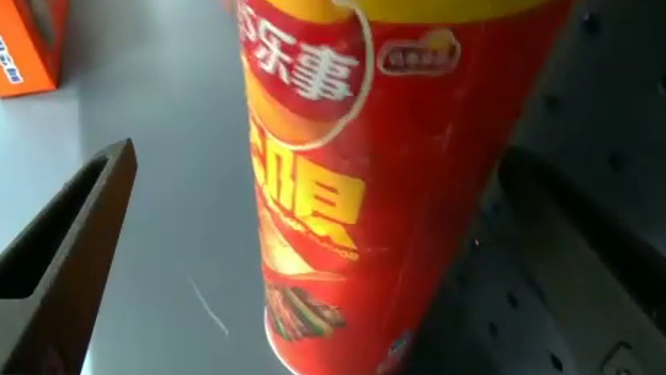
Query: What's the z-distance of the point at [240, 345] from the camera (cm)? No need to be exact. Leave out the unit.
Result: 23
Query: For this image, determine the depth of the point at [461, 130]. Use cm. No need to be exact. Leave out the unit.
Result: 10
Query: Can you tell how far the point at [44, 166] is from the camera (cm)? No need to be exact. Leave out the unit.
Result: 29
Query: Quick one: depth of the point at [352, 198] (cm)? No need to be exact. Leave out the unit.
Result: 11
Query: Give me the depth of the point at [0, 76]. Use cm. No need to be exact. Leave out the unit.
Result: 30
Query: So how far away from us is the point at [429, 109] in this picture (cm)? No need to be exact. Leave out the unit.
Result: 9
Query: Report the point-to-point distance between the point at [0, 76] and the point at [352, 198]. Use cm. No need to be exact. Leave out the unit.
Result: 31
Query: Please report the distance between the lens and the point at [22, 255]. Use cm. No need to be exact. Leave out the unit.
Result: 8
